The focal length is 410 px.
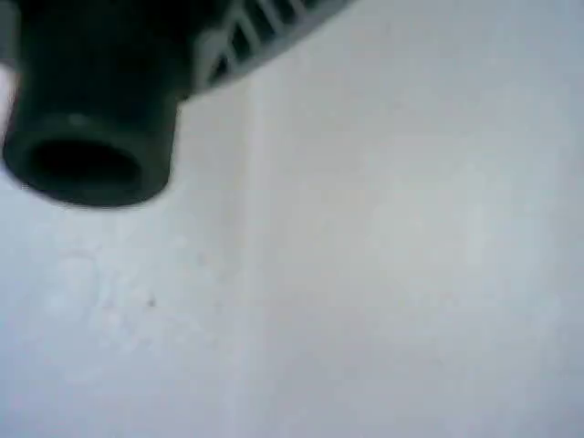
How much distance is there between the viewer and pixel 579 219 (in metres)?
0.211

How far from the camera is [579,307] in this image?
0.660 feet

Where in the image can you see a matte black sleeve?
(91,136)
